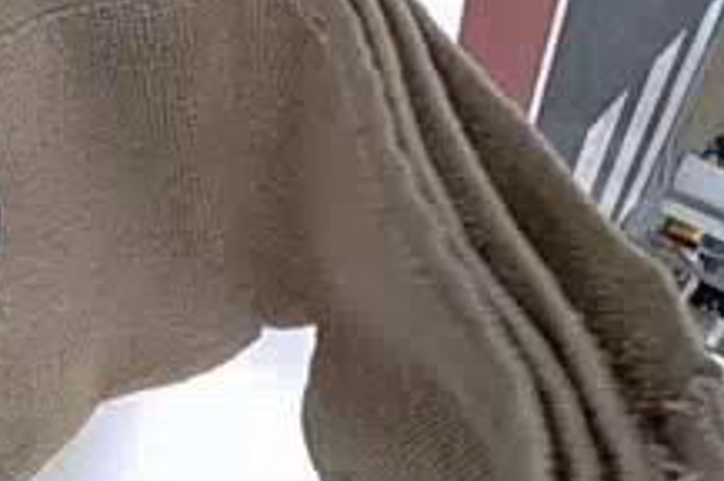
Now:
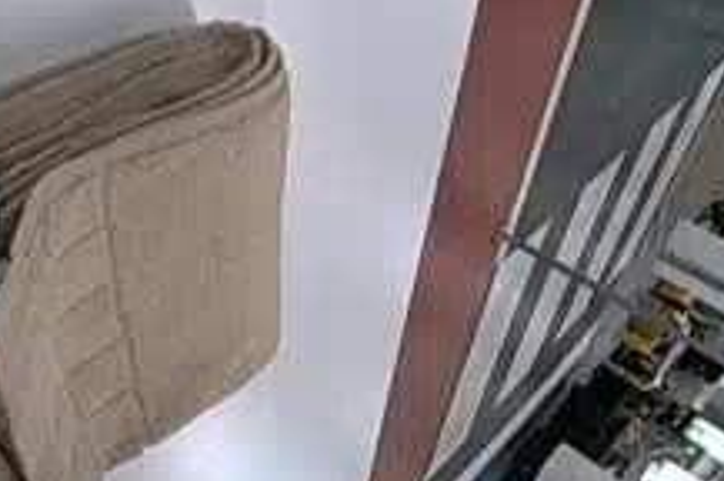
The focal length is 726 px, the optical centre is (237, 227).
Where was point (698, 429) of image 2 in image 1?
[715, 363]
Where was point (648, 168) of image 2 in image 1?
[652, 106]
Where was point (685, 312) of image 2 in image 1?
[696, 249]
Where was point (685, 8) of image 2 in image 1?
out of view
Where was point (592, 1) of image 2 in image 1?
out of view
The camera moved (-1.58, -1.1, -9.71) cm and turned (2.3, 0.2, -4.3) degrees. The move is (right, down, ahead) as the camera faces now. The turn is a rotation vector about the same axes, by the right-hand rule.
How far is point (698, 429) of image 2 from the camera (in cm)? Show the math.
In image 1: (715, 363)
Lens distortion: small
Without the rotation = (715, 363) rotated by (-2.3, -0.2, 4.3) degrees = (703, 429)
Parallax in x = 703 − 698 = 5 px, too small to triangulate
Depth by eye ≈ 942.3 cm
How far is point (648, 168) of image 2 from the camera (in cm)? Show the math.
In image 1: (652, 106)
Lens distortion: small
Without the rotation = (652, 106) rotated by (-2.3, -0.2, 4.3) degrees = (653, 167)
Parallax in x = 653 − 648 = 5 px, too small to triangulate
Depth by eye ≈ 542.1 cm
